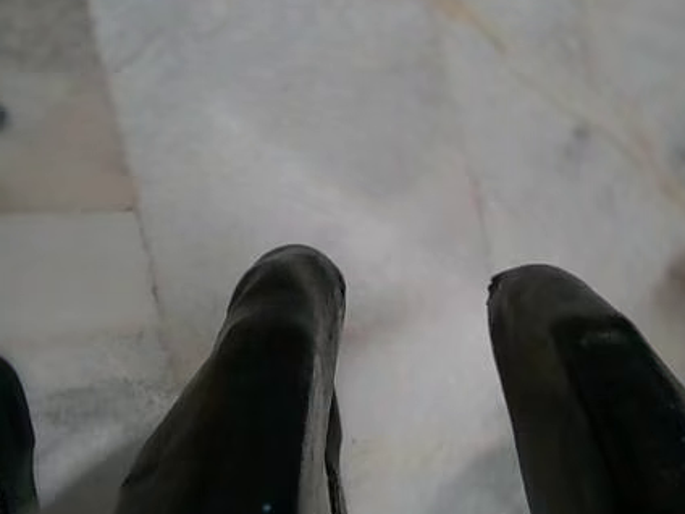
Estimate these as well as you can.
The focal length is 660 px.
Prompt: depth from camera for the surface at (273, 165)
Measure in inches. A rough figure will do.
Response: 24 inches.

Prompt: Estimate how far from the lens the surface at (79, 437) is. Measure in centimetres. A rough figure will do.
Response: 61 centimetres.

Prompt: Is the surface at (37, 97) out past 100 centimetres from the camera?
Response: No.

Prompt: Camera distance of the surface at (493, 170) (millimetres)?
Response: 617 millimetres.

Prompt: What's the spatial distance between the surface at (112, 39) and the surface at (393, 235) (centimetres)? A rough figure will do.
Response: 32 centimetres.

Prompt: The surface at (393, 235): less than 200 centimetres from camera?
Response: Yes.

